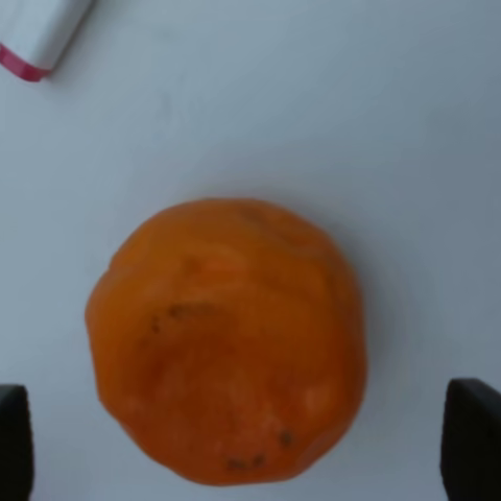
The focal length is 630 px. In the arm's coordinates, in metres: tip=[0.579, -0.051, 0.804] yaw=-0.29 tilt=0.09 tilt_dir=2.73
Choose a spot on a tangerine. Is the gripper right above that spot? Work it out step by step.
Tangerine: pixel (229, 339)
Spot straight below the gripper: (247, 348)
Error right in the image ≈ -0.005 m
Error up in the image ≈ 0.002 m
Image right, in the arm's axes = (cos(yaw), sin(yaw)) = (cos(-0.29), sin(-0.29)) = (0.958, -0.286)
Image up, in the arm's axes = (-sin(yaw), cos(yaw)) = (0.286, 0.958)
Move = error right × image right + error up × image up = -0.005 × (0.958, -0.286) + 0.002 × (0.286, 0.958) = (-0.004, 0.003) m
Goal = tip + move = (0.579, -0.051) + (-0.004, 0.003) = (0.575, -0.048) m
Distance to move = √((-0.004)² + 0.003²) = 0.005 m
Lined up (within 0.02 m)? 0.005 < 0.02, so yes
